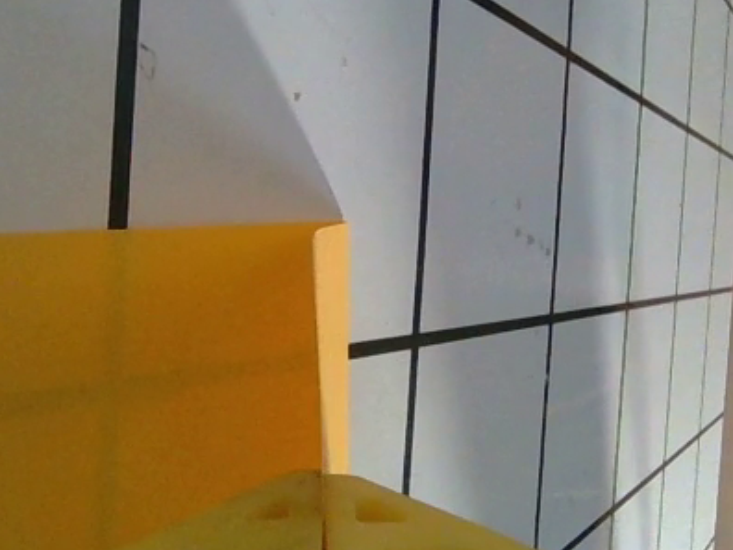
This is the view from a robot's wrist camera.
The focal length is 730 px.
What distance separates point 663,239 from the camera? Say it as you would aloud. forty-two centimetres
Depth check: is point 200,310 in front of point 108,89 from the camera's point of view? no
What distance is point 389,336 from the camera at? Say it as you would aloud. nineteen centimetres
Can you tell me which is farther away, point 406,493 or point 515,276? point 515,276
